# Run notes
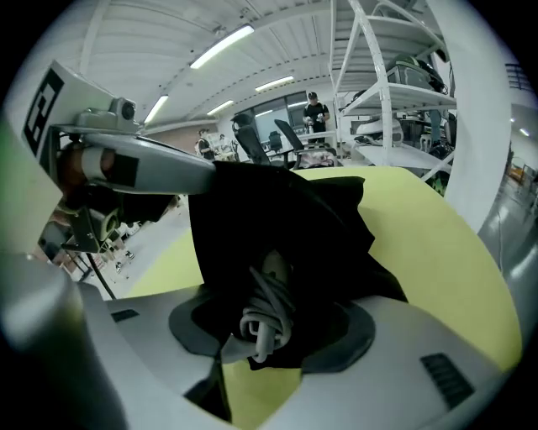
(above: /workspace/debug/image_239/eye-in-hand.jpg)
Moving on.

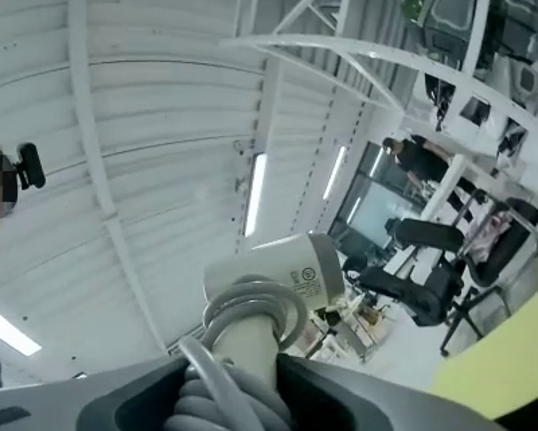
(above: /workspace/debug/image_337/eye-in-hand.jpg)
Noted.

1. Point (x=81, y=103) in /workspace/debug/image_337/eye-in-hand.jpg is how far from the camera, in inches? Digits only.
37.1
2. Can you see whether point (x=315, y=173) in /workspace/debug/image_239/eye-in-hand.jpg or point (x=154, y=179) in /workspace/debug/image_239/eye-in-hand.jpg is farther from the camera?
point (x=315, y=173) in /workspace/debug/image_239/eye-in-hand.jpg
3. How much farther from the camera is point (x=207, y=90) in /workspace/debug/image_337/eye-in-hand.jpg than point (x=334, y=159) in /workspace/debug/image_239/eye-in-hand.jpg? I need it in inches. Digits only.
34.5
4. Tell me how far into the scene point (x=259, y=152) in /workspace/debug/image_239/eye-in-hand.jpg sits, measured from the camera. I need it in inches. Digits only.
53.3
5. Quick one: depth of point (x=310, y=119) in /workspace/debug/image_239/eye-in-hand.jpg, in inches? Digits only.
81.7
